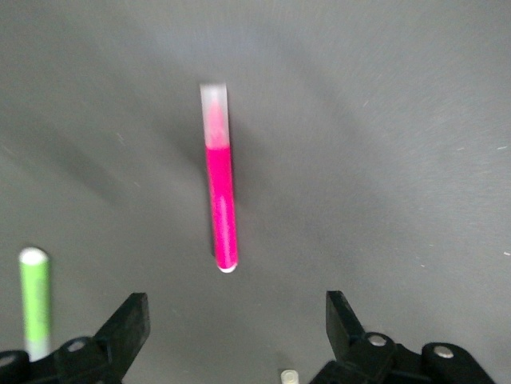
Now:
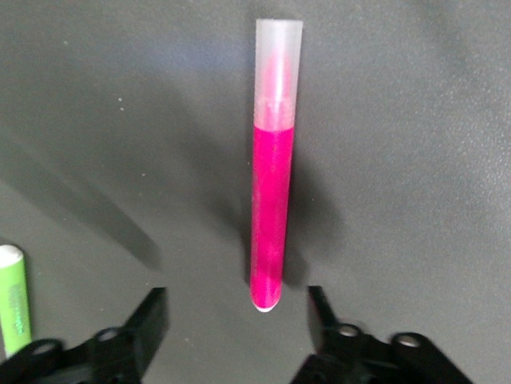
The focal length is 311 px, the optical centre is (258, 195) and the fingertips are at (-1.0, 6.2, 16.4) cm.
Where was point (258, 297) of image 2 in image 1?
[220, 261]
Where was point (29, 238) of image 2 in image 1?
[51, 240]
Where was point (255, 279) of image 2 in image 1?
[218, 247]
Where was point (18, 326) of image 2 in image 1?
[40, 313]
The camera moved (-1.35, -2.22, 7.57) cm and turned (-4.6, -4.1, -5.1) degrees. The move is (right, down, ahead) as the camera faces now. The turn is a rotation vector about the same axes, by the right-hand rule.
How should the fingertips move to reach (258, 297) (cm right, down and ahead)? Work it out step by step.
Same point in image 1: (220, 261)
Lens distortion: small
Without the rotation = (220, 261) rotated by (4.6, 4.1, 5.1) degrees = (238, 232)
Disparity in y = 232 - 297 = -65 px
Pixels from centre = 232 - 195 = 37 px
Depth = (focal length * move down - pixels from centre * move ahead) / disparity = (311 * (-2.22) - 37 * 7.57) / (-65) = (-690.42 - 280.09) / (-65) = -970.51 / (-65) = 14.9 cm
Right of the camera = (x - centre x) * depth / focal length = (258 - 258) * 14.9 / 311 = 0.0 cm
Down from the camera = (y - centre y) * depth / focal length = (297 - 195) * 14.9 / 311 = 4.9 cm
From the fingertips = (right, down, depth) - fingertips = (0.0, 4.9, 14.9) - (-1.0, 6.2, 16.4) = (1.0, -1.3, -1.5) cm
Between the fingers? maybe
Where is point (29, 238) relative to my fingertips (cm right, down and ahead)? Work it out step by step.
Same point in image 1: (51, 240)
Lens distortion: small
Without the rotation = (51, 240) rotated by (4.6, 4.1, 5.1) degrees = (81, 197)
Disparity in x = 81 - 29 = 52 px
Pixels from centre = 81 - 258 = -177 px
Depth = (focal length * move right - pixels from centre * move ahead) / disparity = (311 * (-1.35) - (-177) * 7.57) / 52 = (-419.85 - (-1339.89)) / 52 = 920.04 / 52 = 17.7 cm
Right of the camera ≈ -13.2 cm
Down from the camera ≈ 2.5 cm
From the fingertips = (right, down, depth) - fingertips = (-13.2, 2.5, 17.7) - (-1.0, 6.2, 16.4) = (-12.2, -3.7, 1.3) cm
Between the fingers? no
